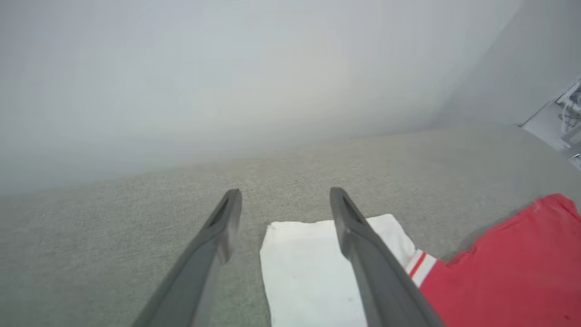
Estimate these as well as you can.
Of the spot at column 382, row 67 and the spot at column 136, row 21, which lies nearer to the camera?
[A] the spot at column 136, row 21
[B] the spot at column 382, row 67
A
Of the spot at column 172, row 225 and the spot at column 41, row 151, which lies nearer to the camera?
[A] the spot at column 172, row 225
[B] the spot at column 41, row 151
A
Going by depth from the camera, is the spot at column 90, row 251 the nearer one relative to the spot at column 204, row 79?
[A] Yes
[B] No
A
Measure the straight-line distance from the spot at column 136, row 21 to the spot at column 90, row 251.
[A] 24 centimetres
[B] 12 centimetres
A
